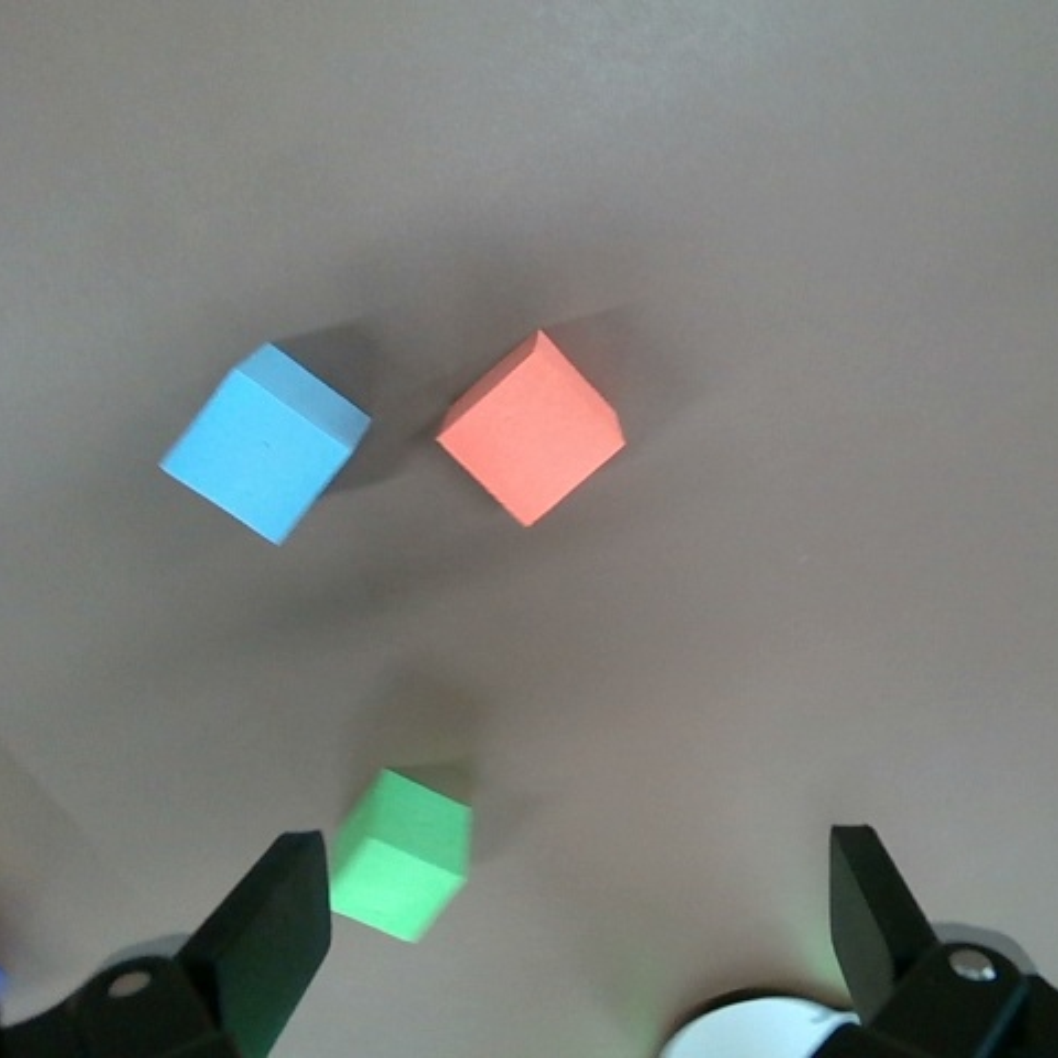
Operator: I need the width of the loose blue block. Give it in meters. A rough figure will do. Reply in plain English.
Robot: Maybe 0.06 metres.
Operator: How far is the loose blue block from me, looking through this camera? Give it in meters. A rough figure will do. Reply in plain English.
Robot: Close to 0.38 metres.
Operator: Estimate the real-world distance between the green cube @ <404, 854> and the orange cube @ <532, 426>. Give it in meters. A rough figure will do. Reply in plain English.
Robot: They're about 0.26 metres apart.
